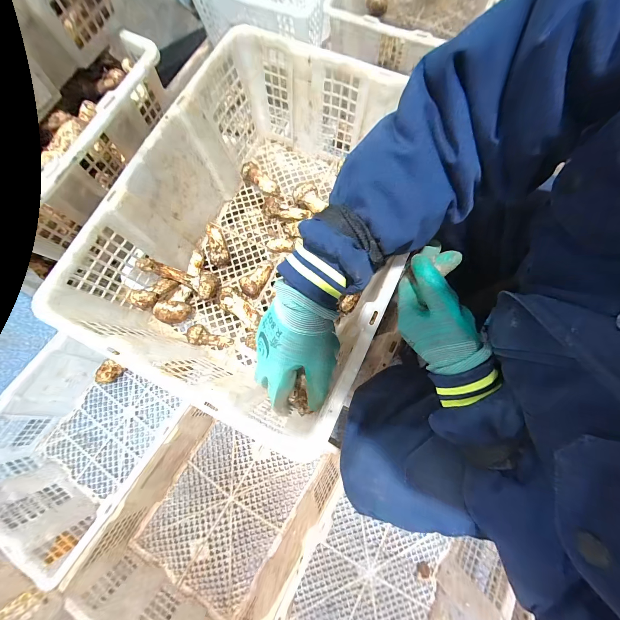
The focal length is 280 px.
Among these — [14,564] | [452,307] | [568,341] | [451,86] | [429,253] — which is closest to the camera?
[568,341]

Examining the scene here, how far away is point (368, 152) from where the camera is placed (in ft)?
0.760

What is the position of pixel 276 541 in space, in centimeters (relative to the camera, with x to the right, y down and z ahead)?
(-7.7, 53.5, 64.8)

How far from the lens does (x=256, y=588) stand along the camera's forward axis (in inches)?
23.94

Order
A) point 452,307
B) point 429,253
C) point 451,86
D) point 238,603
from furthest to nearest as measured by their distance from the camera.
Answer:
point 238,603 → point 429,253 → point 452,307 → point 451,86

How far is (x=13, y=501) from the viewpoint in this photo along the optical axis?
22.30 inches

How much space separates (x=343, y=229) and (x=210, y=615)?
0.845 meters

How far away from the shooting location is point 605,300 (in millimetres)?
161

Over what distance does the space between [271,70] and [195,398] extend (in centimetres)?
48.4

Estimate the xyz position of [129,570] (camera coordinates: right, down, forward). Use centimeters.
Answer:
(-38.5, 55.4, 59.7)

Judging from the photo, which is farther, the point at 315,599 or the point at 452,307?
the point at 315,599

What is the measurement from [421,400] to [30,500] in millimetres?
814

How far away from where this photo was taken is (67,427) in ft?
2.291

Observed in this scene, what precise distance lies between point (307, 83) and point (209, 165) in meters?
0.192

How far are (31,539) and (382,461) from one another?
27.47 inches

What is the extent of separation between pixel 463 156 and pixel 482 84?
0.151ft

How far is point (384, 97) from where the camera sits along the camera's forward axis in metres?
0.381

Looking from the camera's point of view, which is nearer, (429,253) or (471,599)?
(429,253)

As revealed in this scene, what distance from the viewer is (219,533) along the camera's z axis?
2.110 feet

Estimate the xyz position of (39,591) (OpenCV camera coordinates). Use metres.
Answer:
(-0.455, 0.475, 0.472)

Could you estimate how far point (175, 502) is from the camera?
2.175ft

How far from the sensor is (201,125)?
0.398m

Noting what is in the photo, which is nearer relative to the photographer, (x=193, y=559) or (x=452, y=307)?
(x=452, y=307)
